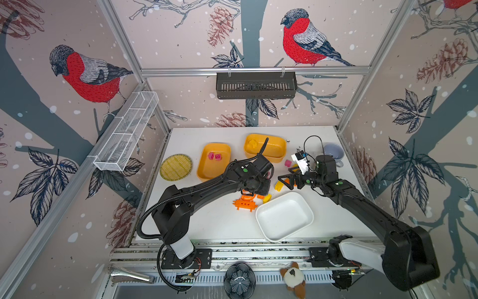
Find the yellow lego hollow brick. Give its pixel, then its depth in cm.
(252, 142), 113.3 cm
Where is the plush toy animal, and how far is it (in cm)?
(293, 276), 67.7 cm
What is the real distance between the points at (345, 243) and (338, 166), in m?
0.474
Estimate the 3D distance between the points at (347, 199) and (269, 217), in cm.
39.5
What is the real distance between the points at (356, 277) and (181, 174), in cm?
91.0
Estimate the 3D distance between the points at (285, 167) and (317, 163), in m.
0.371
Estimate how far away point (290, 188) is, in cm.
73.8
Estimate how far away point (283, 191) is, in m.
0.943
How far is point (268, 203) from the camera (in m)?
0.845
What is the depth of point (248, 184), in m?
0.580
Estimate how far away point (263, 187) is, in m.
0.732
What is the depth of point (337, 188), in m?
0.603
